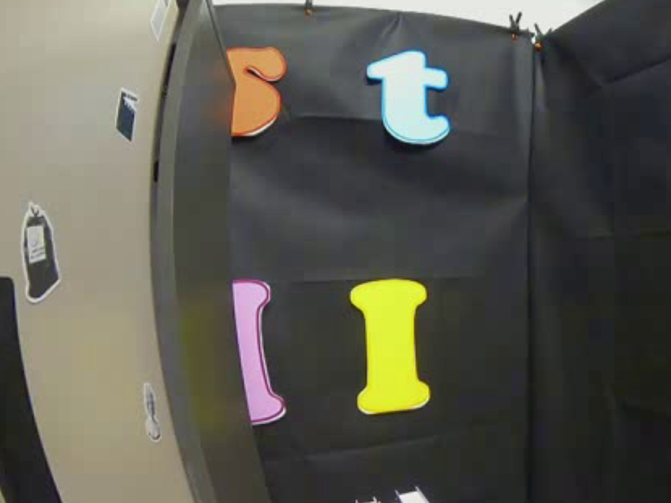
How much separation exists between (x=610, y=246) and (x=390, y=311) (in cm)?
45.1

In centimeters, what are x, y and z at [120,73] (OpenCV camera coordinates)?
(-16.9, -15.1, 34.0)

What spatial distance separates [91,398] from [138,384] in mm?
83

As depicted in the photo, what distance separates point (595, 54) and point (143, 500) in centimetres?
108.5

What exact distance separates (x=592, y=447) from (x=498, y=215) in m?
0.59

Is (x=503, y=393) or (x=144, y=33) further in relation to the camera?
(x=503, y=393)

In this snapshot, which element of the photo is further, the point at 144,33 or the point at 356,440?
the point at 356,440

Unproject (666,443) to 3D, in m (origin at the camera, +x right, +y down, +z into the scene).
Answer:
(0.506, 0.336, 0.629)

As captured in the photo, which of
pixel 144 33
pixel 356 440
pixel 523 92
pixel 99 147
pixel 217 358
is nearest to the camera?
pixel 99 147

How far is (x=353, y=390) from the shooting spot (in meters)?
0.99

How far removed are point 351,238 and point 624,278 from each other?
527 millimetres

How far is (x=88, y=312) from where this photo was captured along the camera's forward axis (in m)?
0.29

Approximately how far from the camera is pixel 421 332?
3.377 ft

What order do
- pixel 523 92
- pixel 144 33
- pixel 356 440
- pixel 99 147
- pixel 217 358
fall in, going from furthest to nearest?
pixel 523 92 > pixel 356 440 > pixel 217 358 > pixel 144 33 > pixel 99 147

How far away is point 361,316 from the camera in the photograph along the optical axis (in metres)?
1.02

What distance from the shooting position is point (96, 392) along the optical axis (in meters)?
0.28

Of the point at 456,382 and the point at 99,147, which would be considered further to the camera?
the point at 456,382

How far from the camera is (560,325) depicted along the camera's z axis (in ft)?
3.16

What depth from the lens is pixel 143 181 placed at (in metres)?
0.41

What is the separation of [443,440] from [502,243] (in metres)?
0.50

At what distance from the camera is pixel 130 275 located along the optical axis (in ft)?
1.23

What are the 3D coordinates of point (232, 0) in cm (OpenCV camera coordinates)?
(-30.0, -67.2, 109.3)

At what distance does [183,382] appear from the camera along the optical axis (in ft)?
1.36
